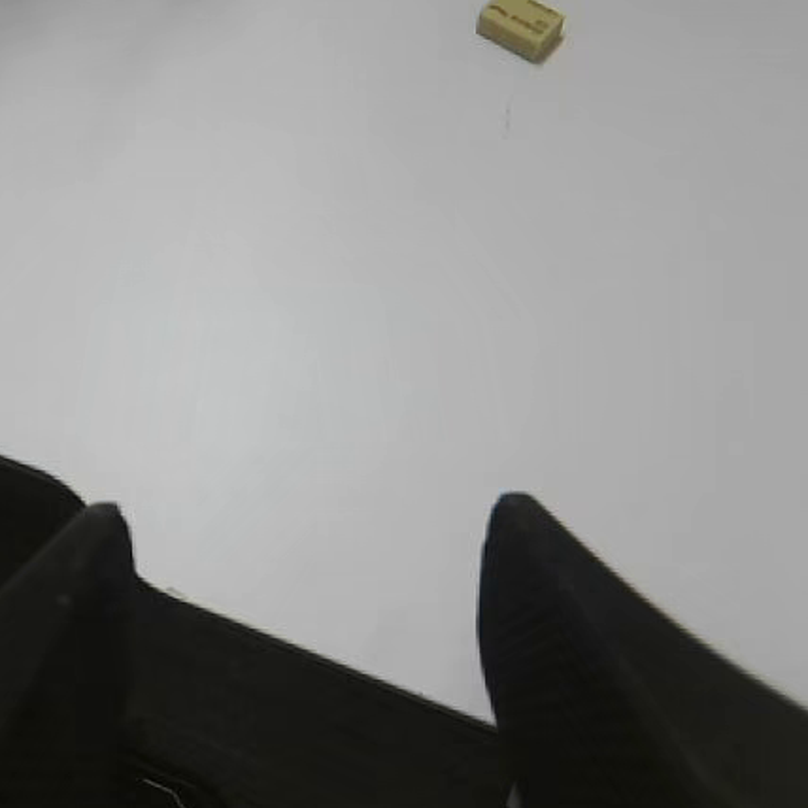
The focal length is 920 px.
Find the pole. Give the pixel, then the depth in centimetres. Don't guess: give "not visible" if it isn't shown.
not visible
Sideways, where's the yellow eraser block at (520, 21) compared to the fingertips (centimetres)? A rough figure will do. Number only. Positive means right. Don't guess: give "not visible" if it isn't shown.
+9
